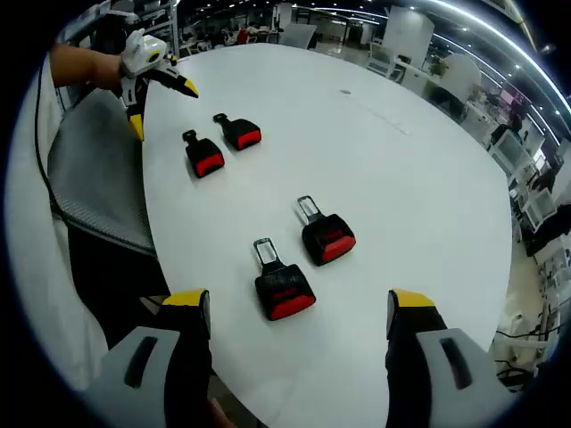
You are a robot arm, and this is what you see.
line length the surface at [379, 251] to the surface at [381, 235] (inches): 1.0
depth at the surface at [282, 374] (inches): 5.5
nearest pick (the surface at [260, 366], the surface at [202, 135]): surface at [260, 366]
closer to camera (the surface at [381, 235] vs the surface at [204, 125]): surface at [381, 235]
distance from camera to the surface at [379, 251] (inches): 9.1
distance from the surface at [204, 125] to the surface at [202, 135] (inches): 1.8
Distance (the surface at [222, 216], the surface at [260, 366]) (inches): 7.3
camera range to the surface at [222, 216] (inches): 9.3
